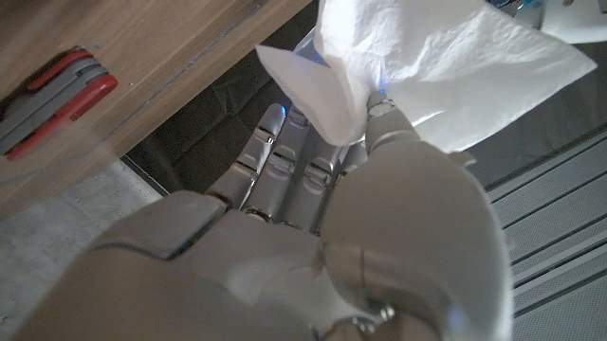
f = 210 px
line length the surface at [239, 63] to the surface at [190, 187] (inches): 17.2
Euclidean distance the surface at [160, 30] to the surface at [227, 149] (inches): 19.8
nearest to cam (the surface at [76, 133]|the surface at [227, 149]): surface at [76, 133]
